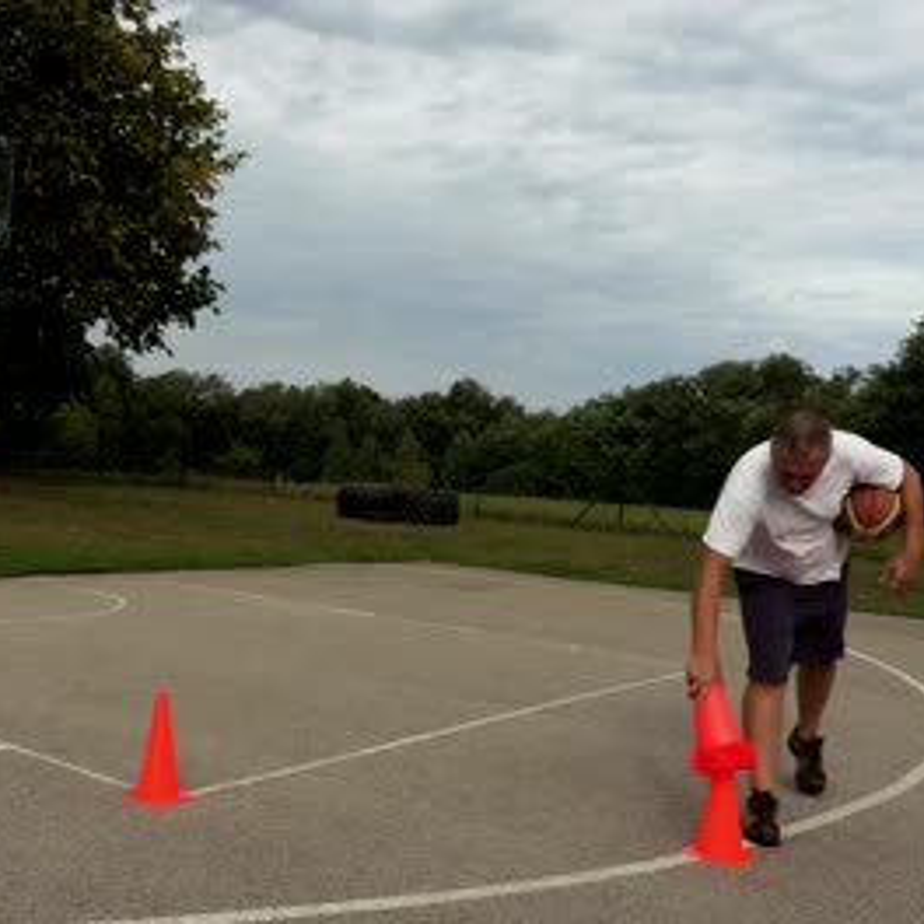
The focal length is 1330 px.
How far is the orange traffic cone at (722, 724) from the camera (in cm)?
514.8
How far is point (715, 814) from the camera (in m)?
5.156
